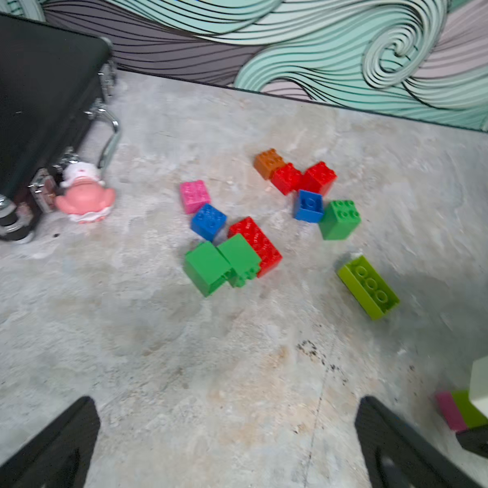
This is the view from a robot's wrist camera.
**Making a two-panel strip of the upturned lime brick near x=367, y=287 and the long red brick near x=257, y=245 arranged as they are in the photo, which panel goes on the left, the upturned lime brick near x=367, y=287 or the long red brick near x=257, y=245?**
The long red brick

**Suppose you trimmed away the left half of the picture. Would most of the upturned lime brick near x=367, y=287 remain?**
Yes

